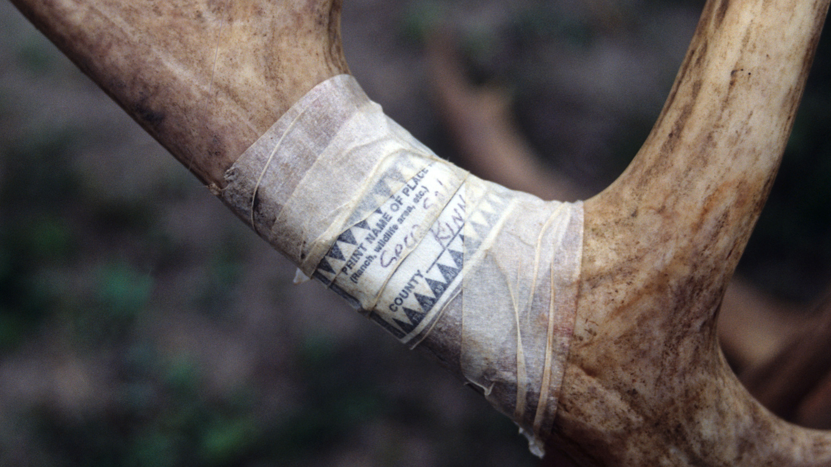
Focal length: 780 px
Q: How broad is the tape wrapped around antler at pixel column 420, row 245? Tell me briefly.
A: Around 3.5 cm across.
Q: Give me a length estimate for the tape wrapped around antler at pixel column 420, row 245. Tell me briefly.
A: About 7.5 cm.
